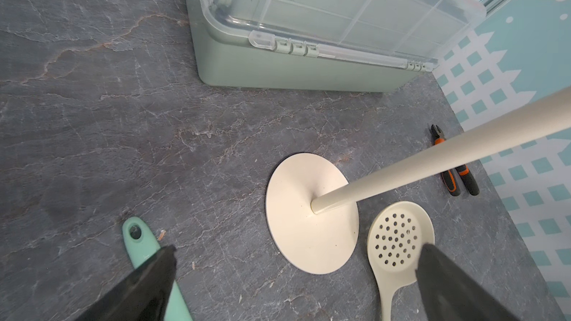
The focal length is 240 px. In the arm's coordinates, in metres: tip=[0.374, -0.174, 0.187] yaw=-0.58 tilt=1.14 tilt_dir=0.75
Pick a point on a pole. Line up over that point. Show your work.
Pole: at (527, 126)
Spot straight below the gripper: (207, 286)
Gap right in the image ≈ 0.108 m
Gap up in the image ≈ 0.058 m
Image right, in the arm's axes = (cos(yaw), sin(yaw)) = (cos(-0.58), sin(-0.58)) = (0.836, -0.548)
Image up, in the arm's axes = (-sin(yaw), cos(yaw)) = (0.548, 0.836)
Move = gap right · image right + gap up · image up = 0.108 · (0.836, -0.548) + 0.058 · (0.548, 0.836) = (0.122, -0.011) m
Target = tip + move = (0.374, -0.174) + (0.122, -0.011) = (0.496, -0.185) m
Distance to move = √(0.122² + (-0.011)²) = 0.122 m
Already lined up (within 0.02 m)? 0.122 ≥ 0.02, so no
